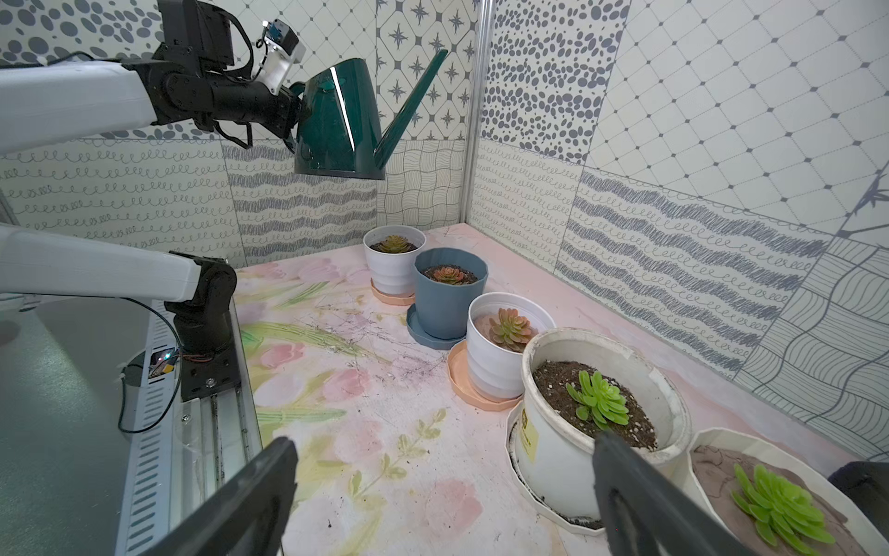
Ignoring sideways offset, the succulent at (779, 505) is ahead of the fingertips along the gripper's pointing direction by 0.091 metres.
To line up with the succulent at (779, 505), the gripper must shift right.
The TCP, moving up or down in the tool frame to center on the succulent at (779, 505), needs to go 0.193 metres down.
